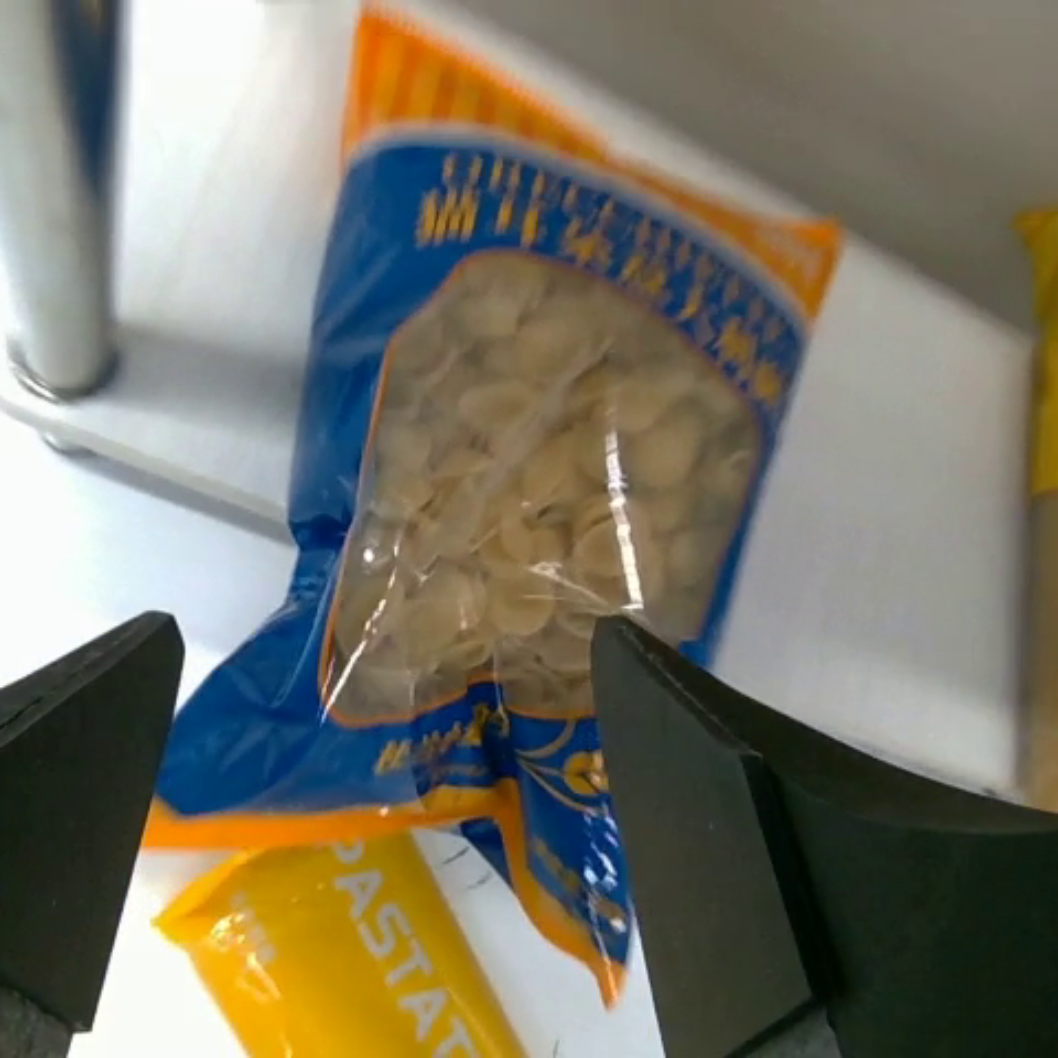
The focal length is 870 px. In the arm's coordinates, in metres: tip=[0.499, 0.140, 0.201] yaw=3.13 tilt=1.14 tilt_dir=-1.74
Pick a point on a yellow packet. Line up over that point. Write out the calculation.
Yellow packet: pixel (331, 948)
Going straight down, the gripper lands at: (309, 662)
Gap right in the picture ≈ 0.030 m
Gap up in the picture ≈ -0.086 m
Picture right, in the arm's axes = (cos(yaw), sin(yaw)) = (cos(3.13), sin(3.13)) = (-1.000, 0.012)
Picture up, in the arm's axes = (-sin(yaw), cos(yaw)) = (-0.012, -1.000)
Move = gap right * picture right + gap up * picture up = 0.030 * (-1.000, 0.012) + (-0.086) * (-0.012, -1.000) = (-0.029, 0.086) m
Target = tip + move = (0.499, 0.140) + (-0.029, 0.086) = (0.470, 0.226) m
Length of the move = sqrt((-0.029)^2 + 0.086^2) = 0.091 m
Lined up before the move (within 0.02 m)? 0.091 >= 0.02, so no
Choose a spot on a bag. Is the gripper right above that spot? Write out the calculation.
Bag: pixel (556, 353)
Going straight down, the gripper lands at: (309, 662)
Gap right in the picture ≈ 0.066 m
Gap up in the picture ≈ 0.088 m
Picture right, in the arm's axes = (cos(yaw), sin(yaw)) = (cos(3.13), sin(3.13)) = (-1.000, 0.012)
Picture up, in the arm's axes = (-sin(yaw), cos(yaw)) = (-0.012, -1.000)
Move = gap right * picture right + gap up * picture up = 0.066 * (-1.000, 0.012) + 0.088 * (-0.012, -1.000) = (-0.067, -0.087) m
Target = tip + move = (0.499, 0.140) + (-0.067, -0.087) = (0.432, 0.053) m
Length of the move = sqrt((-0.067)^2 + (-0.087)^2) = 0.110 m
Lined up (within 0.02 m)? 0.110 >= 0.02, so no
